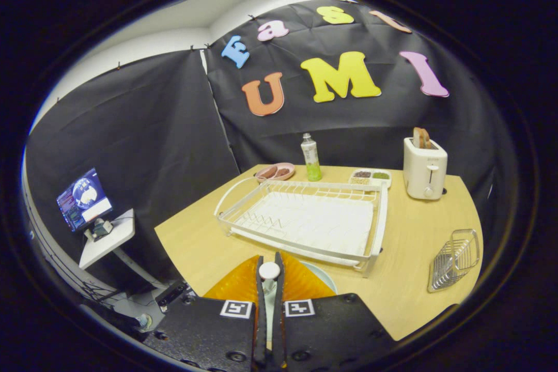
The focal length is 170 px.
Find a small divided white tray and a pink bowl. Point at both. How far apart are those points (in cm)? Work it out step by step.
Small divided white tray: pixel (370, 177), depth ~ 56.7 cm
Pink bowl: pixel (274, 172), depth ~ 83.5 cm
Gap in the image plane ~ 37.5 cm
Depth gap = 83.5 - 56.7 = 26.8 cm
Distance = sqrt(gap in the image plane**2 + depth gap**2) = sqrt(37.5**2 + 26.8**2) = 46.1 cm
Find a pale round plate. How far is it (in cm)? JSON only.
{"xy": [323, 275], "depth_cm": 23.3}
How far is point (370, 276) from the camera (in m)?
0.217
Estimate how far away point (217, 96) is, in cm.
101.0
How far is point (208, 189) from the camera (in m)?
1.103
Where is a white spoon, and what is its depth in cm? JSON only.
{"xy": [268, 271], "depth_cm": 10.4}
